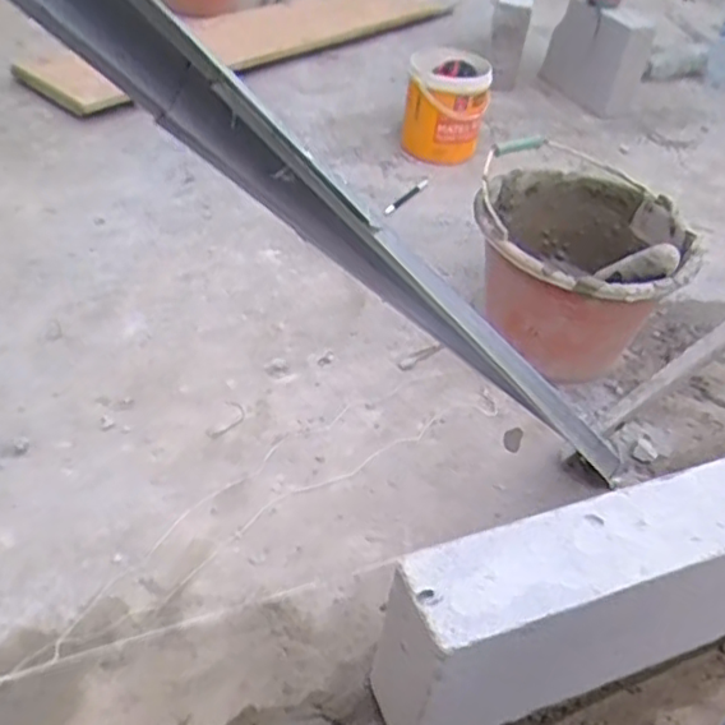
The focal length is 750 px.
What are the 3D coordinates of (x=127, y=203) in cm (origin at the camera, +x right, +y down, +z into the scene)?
(-40.2, -27.1, 128.7)

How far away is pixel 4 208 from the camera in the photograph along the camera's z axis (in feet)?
3.97

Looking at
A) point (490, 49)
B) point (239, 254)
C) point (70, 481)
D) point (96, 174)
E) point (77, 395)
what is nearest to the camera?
point (70, 481)

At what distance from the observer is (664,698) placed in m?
0.69

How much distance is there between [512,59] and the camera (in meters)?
1.72

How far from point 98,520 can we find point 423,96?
98.7 cm

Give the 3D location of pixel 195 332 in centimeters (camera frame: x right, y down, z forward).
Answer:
(-22.6, -4.1, 102.1)

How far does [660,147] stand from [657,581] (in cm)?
142.1

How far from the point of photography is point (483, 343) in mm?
572

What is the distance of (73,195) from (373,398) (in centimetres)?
68.2

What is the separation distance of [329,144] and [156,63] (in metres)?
1.21

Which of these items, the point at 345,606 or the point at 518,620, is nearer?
the point at 518,620

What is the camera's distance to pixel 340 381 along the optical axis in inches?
38.44

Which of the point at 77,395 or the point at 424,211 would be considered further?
the point at 424,211

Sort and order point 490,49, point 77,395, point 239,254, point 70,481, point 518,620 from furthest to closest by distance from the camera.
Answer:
point 490,49
point 239,254
point 77,395
point 70,481
point 518,620

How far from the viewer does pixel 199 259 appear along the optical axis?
1.18m

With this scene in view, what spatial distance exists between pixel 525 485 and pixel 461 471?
7.5 cm

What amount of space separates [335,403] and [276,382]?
0.09 meters

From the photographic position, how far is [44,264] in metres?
1.11

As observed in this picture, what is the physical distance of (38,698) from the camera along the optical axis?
646 millimetres

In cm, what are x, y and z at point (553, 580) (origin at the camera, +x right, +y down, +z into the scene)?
(13.4, 15.2, 52.8)

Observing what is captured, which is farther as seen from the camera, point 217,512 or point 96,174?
point 96,174

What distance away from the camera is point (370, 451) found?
886mm
